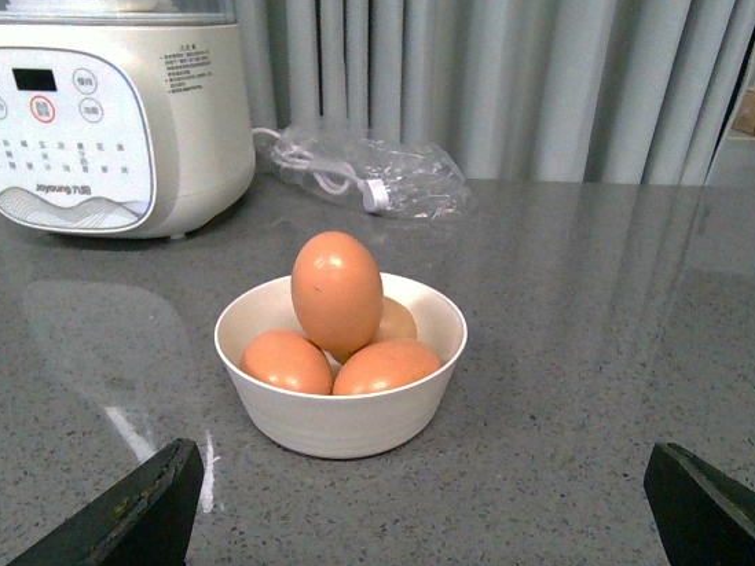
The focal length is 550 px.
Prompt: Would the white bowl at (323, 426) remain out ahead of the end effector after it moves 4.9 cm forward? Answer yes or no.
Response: Yes

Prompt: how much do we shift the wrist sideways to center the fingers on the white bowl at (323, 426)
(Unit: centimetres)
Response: Left by 2.7 cm

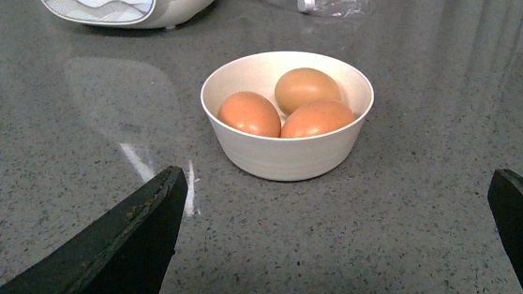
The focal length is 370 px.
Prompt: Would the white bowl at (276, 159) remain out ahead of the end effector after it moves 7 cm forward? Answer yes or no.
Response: Yes

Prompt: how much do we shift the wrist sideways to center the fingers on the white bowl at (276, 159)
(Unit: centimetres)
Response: Left by 2.3 cm

